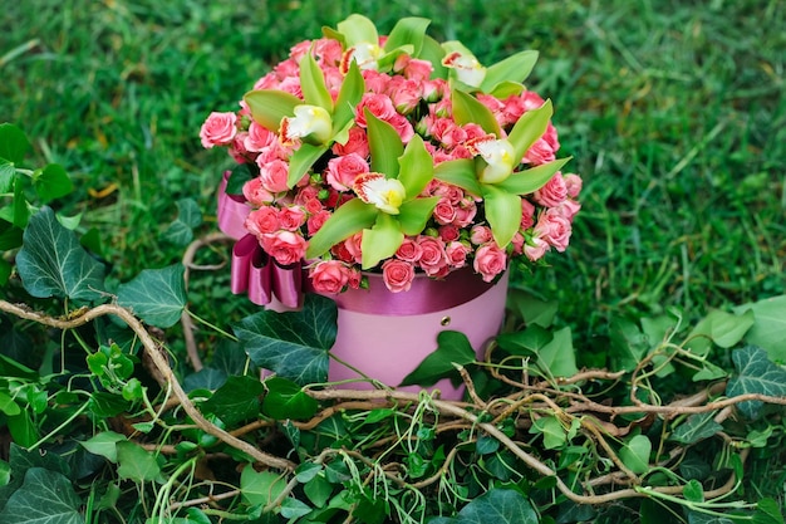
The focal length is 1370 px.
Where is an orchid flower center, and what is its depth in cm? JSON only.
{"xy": [381, 191], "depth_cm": 108.6}
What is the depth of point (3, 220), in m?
1.21
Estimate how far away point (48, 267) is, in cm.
118.5
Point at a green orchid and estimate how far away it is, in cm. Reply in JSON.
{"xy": [383, 197], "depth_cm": 108.5}
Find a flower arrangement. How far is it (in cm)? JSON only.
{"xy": [396, 158], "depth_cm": 111.3}
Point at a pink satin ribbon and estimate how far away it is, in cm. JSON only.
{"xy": [298, 283], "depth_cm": 116.0}
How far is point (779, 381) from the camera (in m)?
1.19
